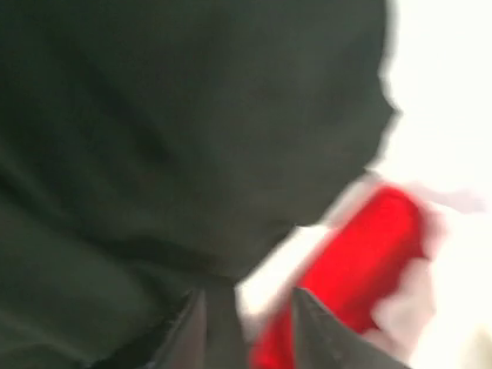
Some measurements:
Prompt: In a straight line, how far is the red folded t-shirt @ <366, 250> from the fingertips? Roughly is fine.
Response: ~14 cm.

